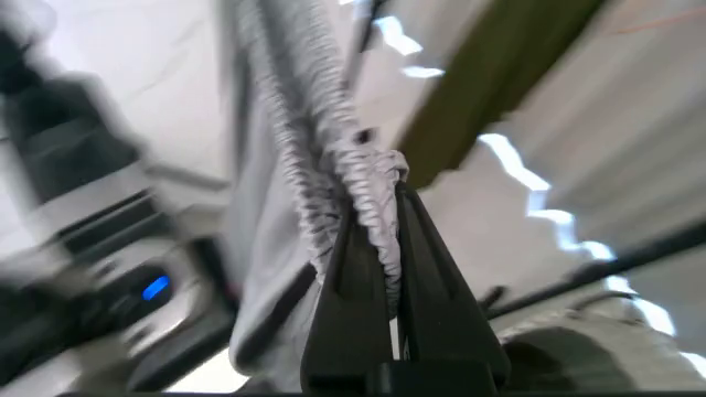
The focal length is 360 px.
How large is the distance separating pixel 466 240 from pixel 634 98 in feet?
2.128

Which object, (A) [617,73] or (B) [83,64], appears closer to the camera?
(A) [617,73]

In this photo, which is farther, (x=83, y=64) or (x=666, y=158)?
(x=83, y=64)

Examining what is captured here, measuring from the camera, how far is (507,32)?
0.572 metres

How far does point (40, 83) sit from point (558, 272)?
146.9cm

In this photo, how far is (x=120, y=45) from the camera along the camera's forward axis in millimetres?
1299

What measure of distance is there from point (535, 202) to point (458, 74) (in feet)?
3.164

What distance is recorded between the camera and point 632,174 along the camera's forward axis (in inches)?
43.57

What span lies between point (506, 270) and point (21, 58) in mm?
1306

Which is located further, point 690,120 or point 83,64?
point 83,64

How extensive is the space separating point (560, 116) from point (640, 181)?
31.8 centimetres

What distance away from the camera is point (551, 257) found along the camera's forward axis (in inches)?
50.24

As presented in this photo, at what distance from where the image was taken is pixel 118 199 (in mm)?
511

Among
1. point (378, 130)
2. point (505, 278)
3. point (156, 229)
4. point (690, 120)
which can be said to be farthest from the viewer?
point (378, 130)

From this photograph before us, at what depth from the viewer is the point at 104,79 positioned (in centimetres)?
120.3

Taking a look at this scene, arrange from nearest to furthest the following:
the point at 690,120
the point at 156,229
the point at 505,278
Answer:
the point at 156,229 → the point at 690,120 → the point at 505,278

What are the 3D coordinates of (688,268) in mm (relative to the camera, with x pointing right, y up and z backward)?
(1047, -220, -1086)

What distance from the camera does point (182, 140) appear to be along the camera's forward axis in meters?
1.153

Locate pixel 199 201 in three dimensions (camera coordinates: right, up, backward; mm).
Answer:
(-453, -11, -1070)

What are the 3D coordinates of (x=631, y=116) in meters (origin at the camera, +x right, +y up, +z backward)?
(0.842, 0.242, -1.054)

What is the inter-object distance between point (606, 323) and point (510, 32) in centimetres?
60.0

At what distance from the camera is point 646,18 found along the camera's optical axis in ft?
3.091

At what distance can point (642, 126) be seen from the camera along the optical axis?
1.032m
